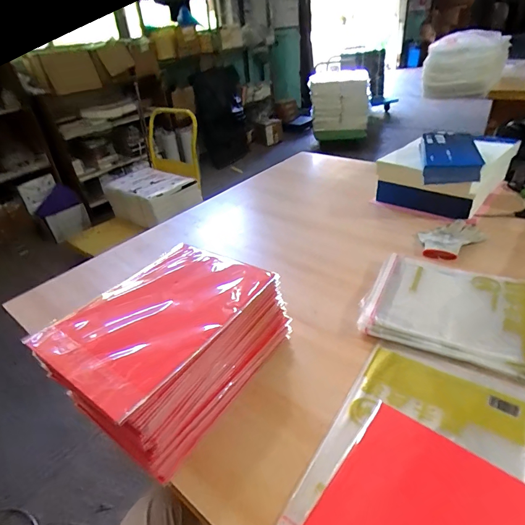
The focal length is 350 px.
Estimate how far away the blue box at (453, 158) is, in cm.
95.2
